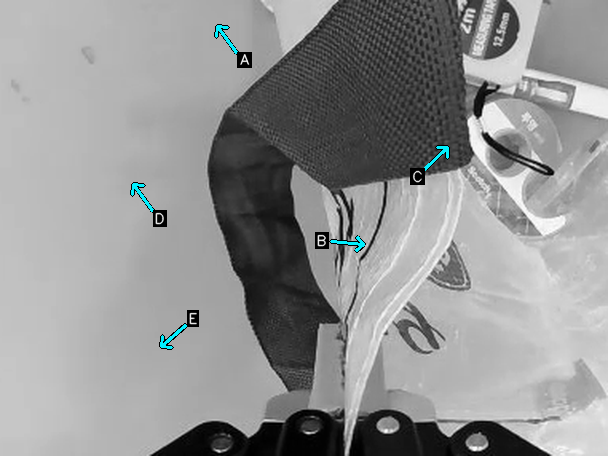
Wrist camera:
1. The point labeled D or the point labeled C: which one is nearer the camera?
That would be the point labeled C.
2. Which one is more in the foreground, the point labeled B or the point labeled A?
Closer: the point labeled B
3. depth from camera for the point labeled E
That's 38.2 cm.
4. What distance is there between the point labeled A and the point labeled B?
Roughly 25.6 cm in a straight line.
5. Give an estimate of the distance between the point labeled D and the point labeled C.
Approximately 29.3 cm.
